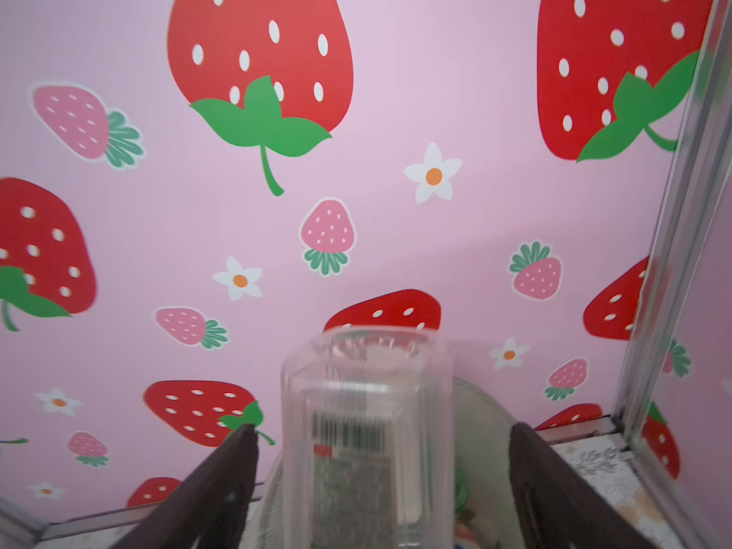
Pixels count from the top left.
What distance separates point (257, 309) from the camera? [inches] Looks like 17.2 inches.
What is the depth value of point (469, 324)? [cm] Approximately 44.9 centimeters.
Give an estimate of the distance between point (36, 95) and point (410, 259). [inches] It's about 16.2 inches.
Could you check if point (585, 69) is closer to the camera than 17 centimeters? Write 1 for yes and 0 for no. 0
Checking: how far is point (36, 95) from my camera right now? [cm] The depth is 31.2 centimeters.
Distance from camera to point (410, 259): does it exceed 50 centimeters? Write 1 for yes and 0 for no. 0
